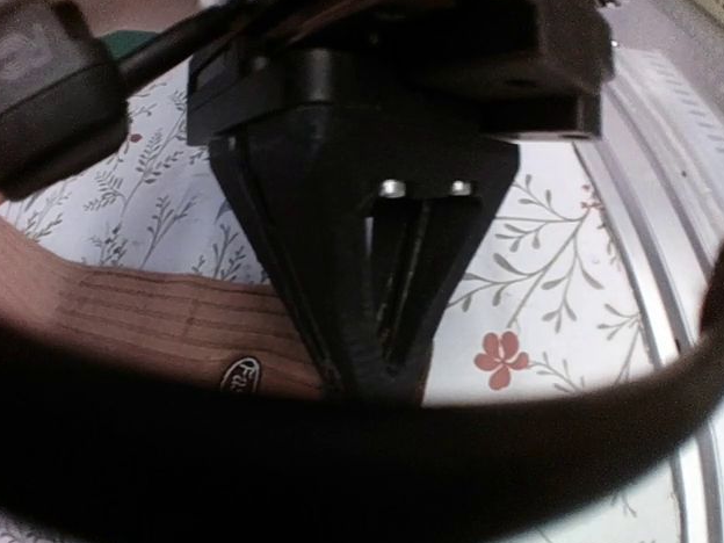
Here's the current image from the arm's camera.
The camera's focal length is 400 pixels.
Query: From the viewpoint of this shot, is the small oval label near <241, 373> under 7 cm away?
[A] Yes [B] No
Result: B
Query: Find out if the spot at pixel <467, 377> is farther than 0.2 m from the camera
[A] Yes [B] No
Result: B
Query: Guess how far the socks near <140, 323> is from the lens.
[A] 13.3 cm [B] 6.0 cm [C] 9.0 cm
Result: A
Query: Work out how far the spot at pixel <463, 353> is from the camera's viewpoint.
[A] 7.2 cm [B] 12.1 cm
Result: B
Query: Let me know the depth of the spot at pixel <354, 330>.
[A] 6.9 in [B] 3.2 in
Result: B
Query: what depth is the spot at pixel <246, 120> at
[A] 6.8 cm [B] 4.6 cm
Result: A
